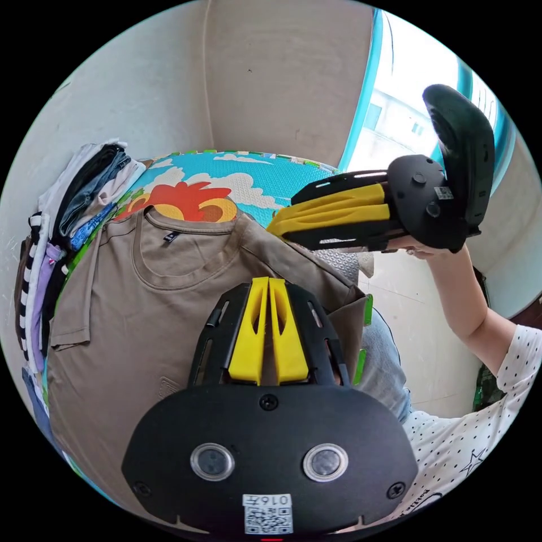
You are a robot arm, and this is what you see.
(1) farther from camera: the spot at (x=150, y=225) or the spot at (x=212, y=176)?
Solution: the spot at (x=212, y=176)
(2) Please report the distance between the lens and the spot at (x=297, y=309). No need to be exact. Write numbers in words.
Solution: ninety millimetres
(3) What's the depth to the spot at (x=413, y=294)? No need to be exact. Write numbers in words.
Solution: one thousand one hundred thirteen millimetres
